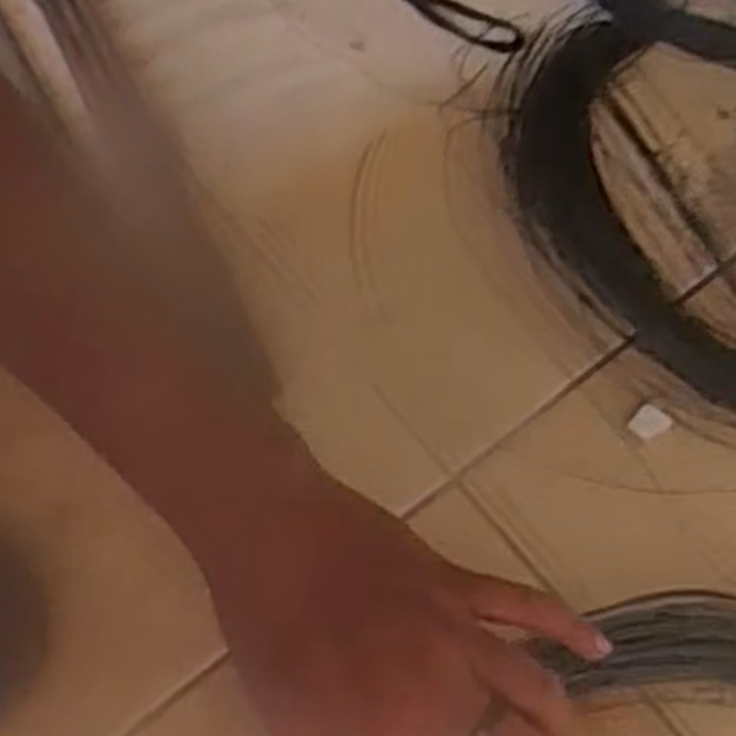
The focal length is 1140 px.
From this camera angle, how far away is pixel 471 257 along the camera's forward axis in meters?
0.540

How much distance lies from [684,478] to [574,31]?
0.244 metres

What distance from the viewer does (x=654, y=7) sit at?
58.9cm

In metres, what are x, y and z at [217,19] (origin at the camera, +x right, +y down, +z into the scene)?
(-0.079, -0.184, 0.609)

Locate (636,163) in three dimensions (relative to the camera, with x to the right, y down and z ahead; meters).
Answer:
(0.111, -0.084, 0.463)

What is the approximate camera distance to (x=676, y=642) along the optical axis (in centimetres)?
44.3

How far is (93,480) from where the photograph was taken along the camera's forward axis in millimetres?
534

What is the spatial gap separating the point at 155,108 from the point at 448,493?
252mm

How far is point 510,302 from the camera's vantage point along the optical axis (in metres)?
0.535

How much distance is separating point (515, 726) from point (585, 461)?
154 millimetres

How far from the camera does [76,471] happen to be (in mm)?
532

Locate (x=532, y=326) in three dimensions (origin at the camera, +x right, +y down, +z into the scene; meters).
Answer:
(0.078, -0.020, 0.533)

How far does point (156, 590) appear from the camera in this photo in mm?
531

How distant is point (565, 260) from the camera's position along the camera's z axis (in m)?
0.536

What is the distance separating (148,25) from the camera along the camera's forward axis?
2.011 ft
